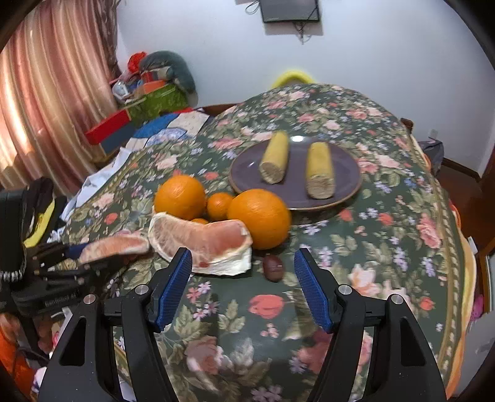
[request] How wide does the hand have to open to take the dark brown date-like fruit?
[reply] Close to 0.02 metres.
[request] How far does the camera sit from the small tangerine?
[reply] The small tangerine sits about 0.22 metres away.
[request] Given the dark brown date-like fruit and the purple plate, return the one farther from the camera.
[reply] I think the purple plate.
